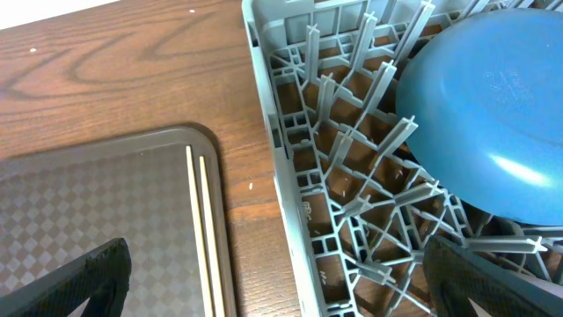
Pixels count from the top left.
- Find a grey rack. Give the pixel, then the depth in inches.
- 352,175, 12.0 inches
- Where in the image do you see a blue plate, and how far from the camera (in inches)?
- 493,115, 8.3 inches
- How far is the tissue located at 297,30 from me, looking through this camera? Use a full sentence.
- I can't spot any tissue.
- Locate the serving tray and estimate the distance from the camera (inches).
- 88,202, 12.5 inches
